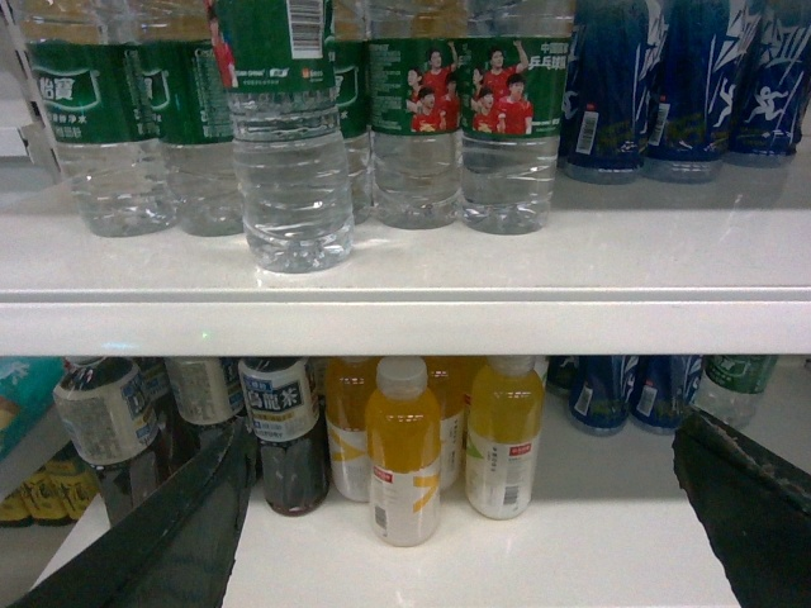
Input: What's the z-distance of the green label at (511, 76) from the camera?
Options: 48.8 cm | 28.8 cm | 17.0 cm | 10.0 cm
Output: 28.8 cm
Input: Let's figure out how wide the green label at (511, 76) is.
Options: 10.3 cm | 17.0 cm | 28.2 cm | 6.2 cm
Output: 6.2 cm
